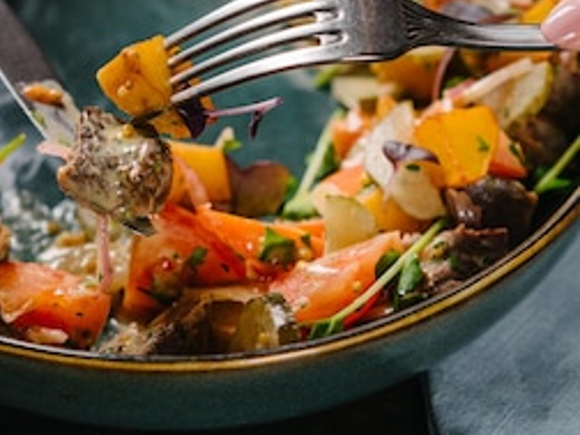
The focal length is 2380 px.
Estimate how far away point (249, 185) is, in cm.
69.7
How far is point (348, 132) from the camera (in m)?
0.72
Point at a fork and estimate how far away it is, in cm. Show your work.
Position in the image: (323, 33)
Edges: (166, 42), (535, 28)
Span in pixels = √((535 − 166)² + (42 − 28)²) = 369 px
True span ≈ 10.3 cm
Depth = focal length × true span ÷ span in pixels = 2380 × 10.3 ÷ 369 = 66.4 cm
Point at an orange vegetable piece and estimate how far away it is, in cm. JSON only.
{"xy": [49, 300], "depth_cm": 65.0}
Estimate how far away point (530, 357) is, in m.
0.67
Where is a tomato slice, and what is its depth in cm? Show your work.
Position in the image: (210, 254)
Edges: (127, 275), (323, 226)
Span in pixels = √((323 − 127)² + (275 − 226)²) = 202 px
True span ≈ 5.6 cm
Depth = focal length × true span ÷ span in pixels = 2380 × 5.6 ÷ 202 = 66.0 cm
